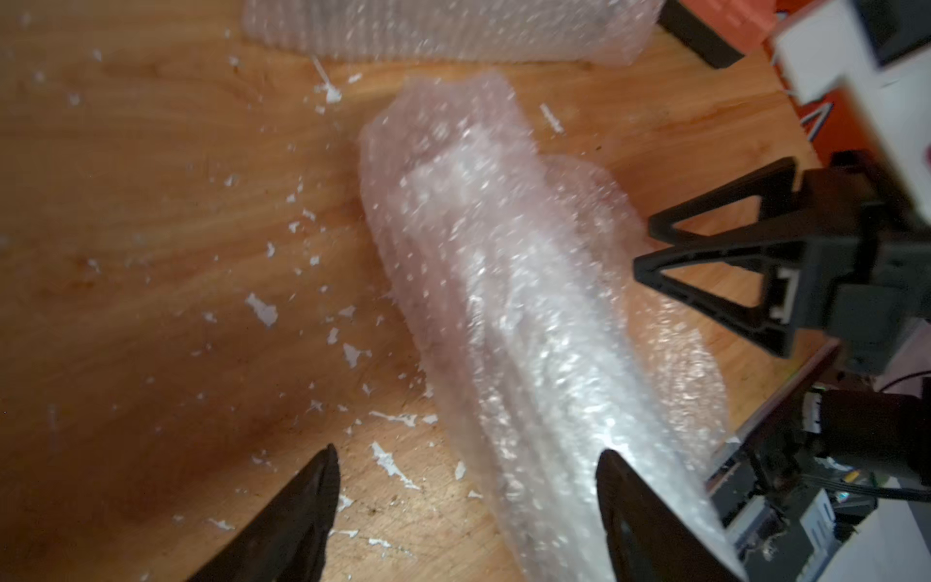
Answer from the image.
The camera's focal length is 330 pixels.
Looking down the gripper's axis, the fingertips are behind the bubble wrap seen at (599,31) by 22.3 cm.
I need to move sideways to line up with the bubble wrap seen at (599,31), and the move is 9.3 cm to the right.
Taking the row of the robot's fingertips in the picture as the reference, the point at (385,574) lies below it.
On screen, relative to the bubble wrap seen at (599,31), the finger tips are lower.
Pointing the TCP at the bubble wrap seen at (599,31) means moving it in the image up.
